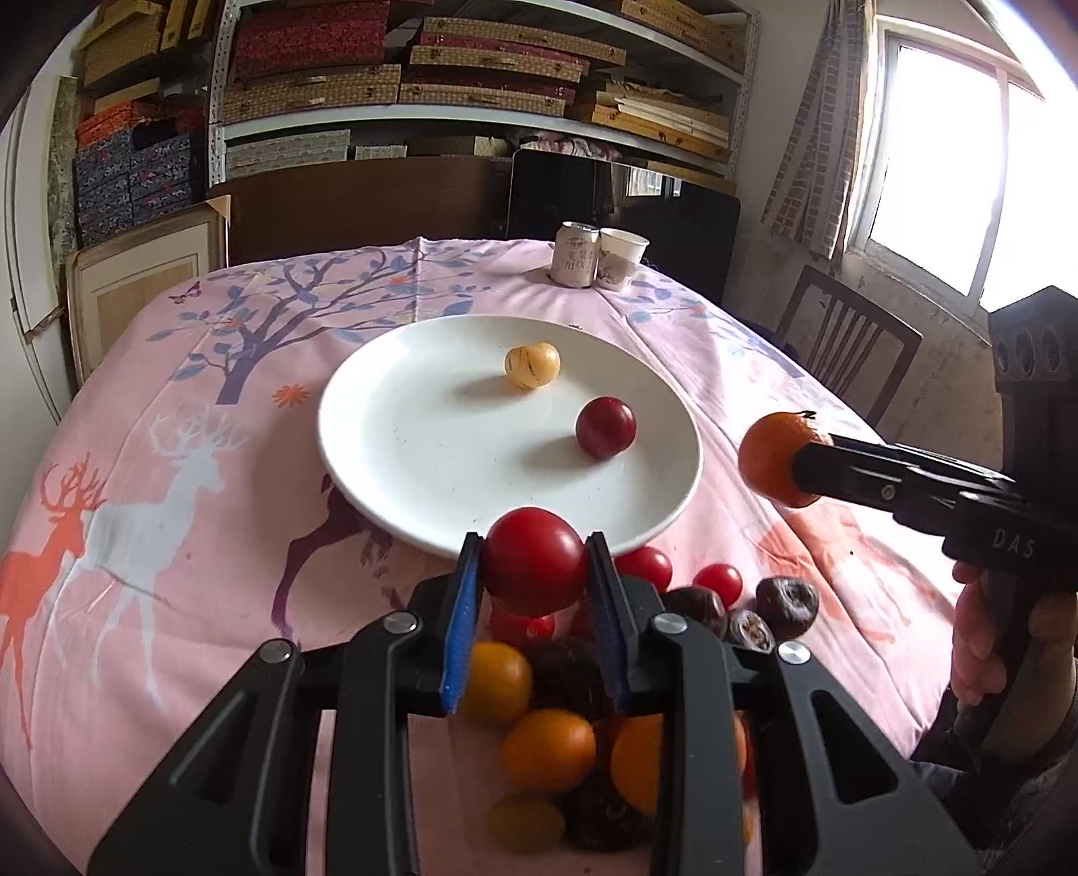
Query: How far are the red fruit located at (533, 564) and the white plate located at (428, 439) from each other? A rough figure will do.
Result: ~185 mm
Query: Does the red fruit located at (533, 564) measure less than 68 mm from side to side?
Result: yep
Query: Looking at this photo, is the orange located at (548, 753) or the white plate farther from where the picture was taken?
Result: the white plate
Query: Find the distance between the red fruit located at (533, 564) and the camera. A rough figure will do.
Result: ~105 mm
